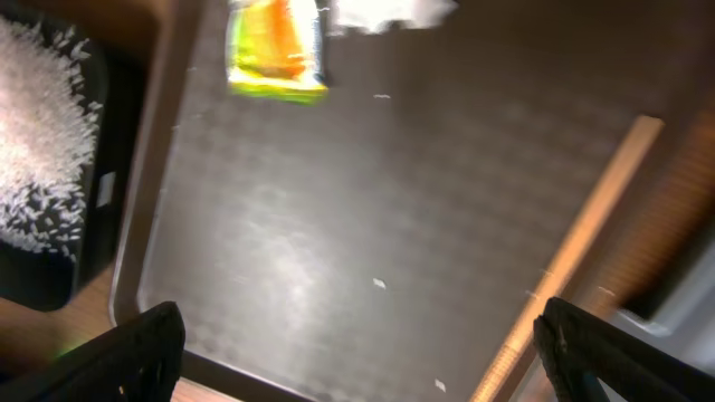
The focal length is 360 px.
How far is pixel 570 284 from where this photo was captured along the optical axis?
0.240m

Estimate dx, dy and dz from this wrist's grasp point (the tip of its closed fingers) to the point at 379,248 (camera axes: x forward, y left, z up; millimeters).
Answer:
(153, -17, 1)

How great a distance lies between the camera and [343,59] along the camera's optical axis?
221 millimetres

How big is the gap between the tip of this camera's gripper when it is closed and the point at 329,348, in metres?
0.193

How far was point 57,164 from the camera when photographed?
25.6 cm

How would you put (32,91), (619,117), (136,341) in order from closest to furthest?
(136,341)
(619,117)
(32,91)

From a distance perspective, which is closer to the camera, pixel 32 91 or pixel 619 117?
pixel 619 117

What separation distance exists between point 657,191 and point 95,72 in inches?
14.44

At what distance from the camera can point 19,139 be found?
0.832 ft

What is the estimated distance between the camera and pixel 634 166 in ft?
0.717

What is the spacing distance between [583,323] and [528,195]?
0.542 ft

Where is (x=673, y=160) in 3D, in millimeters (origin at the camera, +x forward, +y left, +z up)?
(216, -192, 23)

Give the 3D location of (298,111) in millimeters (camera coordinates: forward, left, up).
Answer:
(230, 35, 56)

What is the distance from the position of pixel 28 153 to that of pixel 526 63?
339 mm

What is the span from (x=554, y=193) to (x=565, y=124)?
4.3 centimetres

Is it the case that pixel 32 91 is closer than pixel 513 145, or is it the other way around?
pixel 513 145

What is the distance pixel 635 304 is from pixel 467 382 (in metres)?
0.125

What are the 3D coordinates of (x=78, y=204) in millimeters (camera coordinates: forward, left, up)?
(263, 201, -4)

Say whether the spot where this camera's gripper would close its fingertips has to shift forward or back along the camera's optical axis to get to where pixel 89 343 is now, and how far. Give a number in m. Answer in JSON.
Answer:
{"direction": "back", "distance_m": 0.025}

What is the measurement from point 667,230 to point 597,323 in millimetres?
209

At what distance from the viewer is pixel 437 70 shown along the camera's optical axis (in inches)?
8.54

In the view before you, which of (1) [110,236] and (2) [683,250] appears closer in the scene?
(2) [683,250]

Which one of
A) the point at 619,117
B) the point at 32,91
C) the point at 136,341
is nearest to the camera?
the point at 136,341

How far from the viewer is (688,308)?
204 millimetres

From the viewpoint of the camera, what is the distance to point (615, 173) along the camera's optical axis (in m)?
0.221

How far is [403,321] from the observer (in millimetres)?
259

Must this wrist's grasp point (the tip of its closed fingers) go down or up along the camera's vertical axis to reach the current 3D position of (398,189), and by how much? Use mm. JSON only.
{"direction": "up", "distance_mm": 41}
